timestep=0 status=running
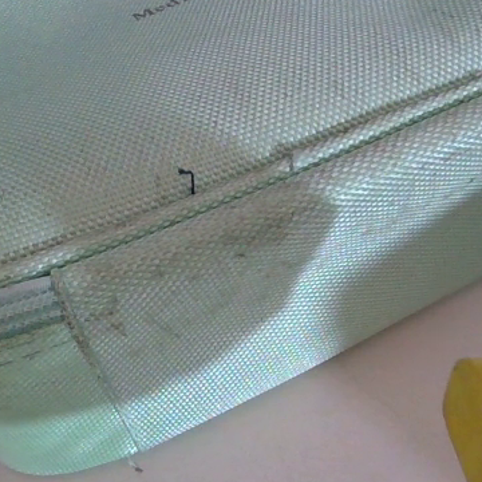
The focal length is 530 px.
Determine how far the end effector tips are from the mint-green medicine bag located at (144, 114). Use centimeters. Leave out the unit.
6.4
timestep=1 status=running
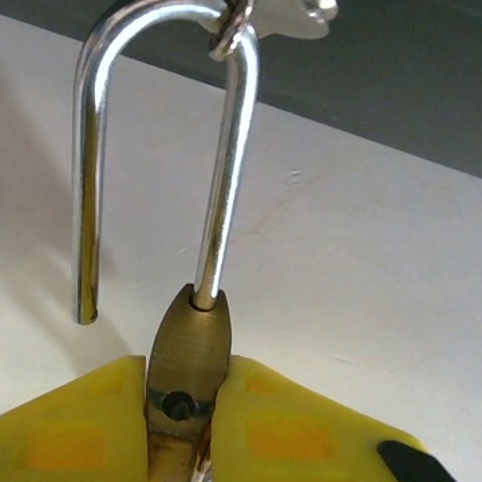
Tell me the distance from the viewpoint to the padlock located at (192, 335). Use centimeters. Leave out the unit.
8.6
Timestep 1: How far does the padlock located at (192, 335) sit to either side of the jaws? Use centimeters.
0.2 right
